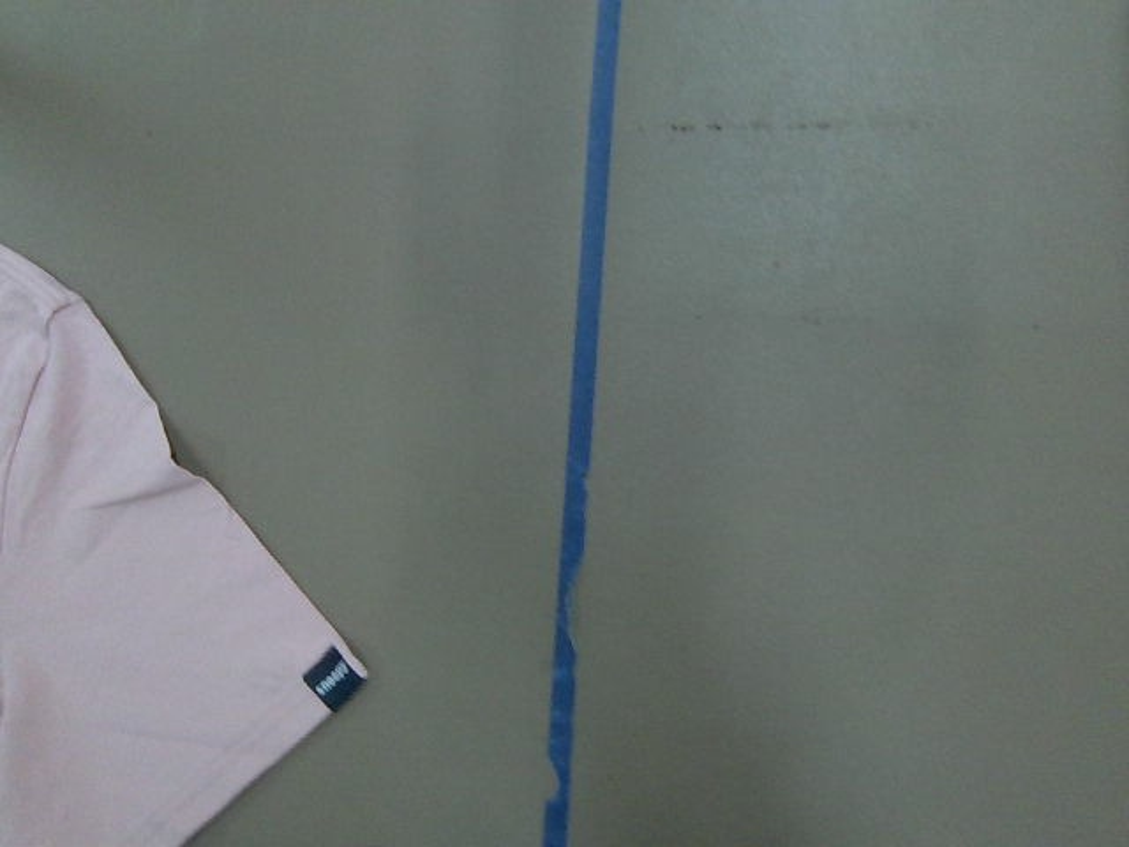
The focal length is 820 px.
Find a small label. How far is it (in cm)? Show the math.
Position in the image: (330, 678)
Edges: (317, 663), (350, 696)
Apparent span = sqrt((350 - 317)**2 + (696 - 663)**2) = 47 px
Real span ~ 1.9 cm
Depth = focal length * real span / apparent span = 820 * 1.9 / 47 = 33.1 cm
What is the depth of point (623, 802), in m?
0.32
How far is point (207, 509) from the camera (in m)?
0.36
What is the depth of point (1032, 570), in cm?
30.4
